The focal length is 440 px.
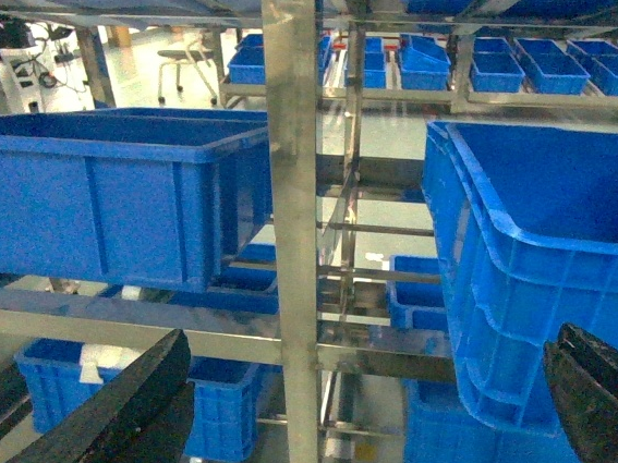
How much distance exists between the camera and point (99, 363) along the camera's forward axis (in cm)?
76.2

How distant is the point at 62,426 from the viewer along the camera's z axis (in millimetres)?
75

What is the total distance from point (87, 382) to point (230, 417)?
0.825 feet

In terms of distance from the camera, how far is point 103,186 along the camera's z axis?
50.4cm

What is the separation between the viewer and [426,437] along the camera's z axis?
27.02 inches

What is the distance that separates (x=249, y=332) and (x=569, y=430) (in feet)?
1.33

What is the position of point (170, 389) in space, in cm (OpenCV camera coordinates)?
(-2.9, 3.3, 9.3)

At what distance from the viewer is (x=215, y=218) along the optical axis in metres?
0.52

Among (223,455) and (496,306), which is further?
(223,455)

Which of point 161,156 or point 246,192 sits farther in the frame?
point 246,192

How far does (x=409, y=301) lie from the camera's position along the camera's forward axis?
3.543ft

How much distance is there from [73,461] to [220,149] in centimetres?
44.8

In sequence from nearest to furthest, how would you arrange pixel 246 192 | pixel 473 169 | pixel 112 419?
pixel 112 419 < pixel 473 169 < pixel 246 192

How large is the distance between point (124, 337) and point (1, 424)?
0.62 m

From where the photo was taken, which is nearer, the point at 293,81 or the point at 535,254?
the point at 535,254

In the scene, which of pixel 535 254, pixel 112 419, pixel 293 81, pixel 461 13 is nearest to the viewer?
pixel 112 419

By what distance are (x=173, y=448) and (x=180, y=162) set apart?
0.41 m

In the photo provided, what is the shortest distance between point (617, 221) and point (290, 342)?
1.744 ft

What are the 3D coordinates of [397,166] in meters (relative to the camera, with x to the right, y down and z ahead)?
(0.226, -0.164, 1.106)

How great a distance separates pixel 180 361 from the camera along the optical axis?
0.323ft

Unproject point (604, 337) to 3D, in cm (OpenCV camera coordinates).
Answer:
(19.7, 7.1, 27.9)

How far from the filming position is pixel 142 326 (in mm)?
490

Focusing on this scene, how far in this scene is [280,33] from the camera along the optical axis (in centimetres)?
31.6
